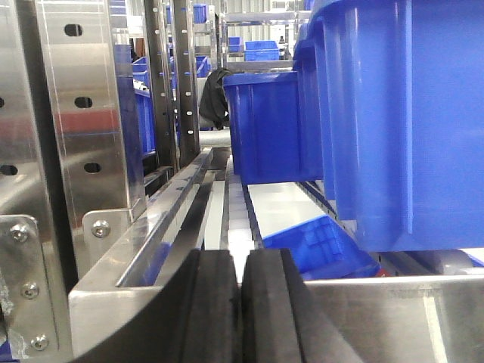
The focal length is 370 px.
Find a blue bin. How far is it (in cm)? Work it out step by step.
Pixel: (276, 147)
Edges: (268, 73), (279, 181)
Span in pixels = √((279 − 268)² + (181 − 73)²) = 109 px
Physical span ≈ 17.1 cm
Depth = focal length × physical span ÷ span in pixels = 370 × 17.1 ÷ 109 = 58.0 cm
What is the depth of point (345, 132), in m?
0.262
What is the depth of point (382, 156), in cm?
24.5
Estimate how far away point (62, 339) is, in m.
0.309
